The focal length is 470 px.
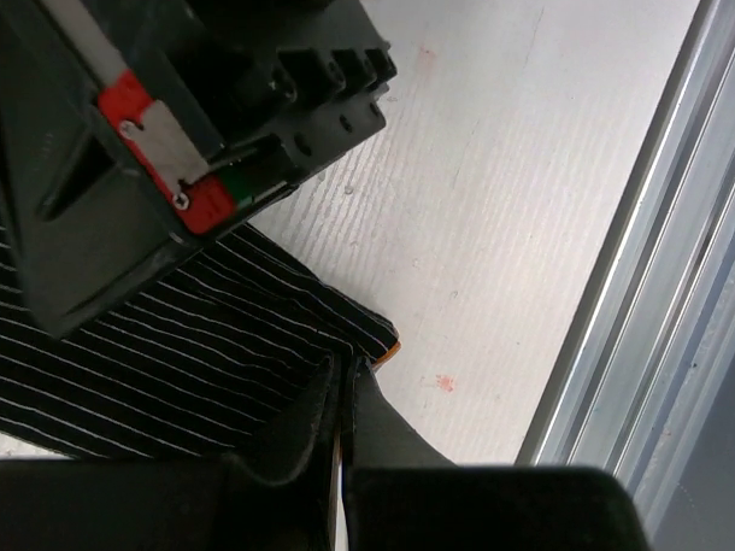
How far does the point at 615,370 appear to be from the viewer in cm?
20.5

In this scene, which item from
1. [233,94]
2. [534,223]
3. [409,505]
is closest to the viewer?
[409,505]

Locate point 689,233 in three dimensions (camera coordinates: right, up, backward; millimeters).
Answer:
(141, 18, -202)

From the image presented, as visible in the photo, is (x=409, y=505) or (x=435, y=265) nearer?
(x=409, y=505)

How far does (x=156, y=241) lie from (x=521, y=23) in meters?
0.147

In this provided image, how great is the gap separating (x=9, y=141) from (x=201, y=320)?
0.078 meters

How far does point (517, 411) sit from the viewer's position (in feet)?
0.646

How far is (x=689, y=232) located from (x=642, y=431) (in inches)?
3.69

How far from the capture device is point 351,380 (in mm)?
117

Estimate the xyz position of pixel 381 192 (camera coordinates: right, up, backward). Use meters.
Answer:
(0.005, 0.028, -0.162)

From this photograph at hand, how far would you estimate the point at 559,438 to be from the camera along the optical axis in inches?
8.03

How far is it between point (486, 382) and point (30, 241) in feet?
0.518

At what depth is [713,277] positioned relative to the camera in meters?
0.210

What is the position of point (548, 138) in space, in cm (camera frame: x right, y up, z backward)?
(6.9, 5.2, -17.7)

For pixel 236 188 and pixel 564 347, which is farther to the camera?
pixel 564 347

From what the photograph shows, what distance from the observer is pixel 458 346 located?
0.599 feet

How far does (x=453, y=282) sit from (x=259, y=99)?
0.123m

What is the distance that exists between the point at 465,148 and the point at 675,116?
0.317 feet

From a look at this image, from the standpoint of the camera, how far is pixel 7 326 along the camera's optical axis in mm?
142

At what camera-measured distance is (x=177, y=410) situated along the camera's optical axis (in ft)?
0.511

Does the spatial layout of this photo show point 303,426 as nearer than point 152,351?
Yes

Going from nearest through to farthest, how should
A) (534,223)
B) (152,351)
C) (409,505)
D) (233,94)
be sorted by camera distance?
(409,505) → (233,94) → (152,351) → (534,223)

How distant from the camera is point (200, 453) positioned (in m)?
0.159
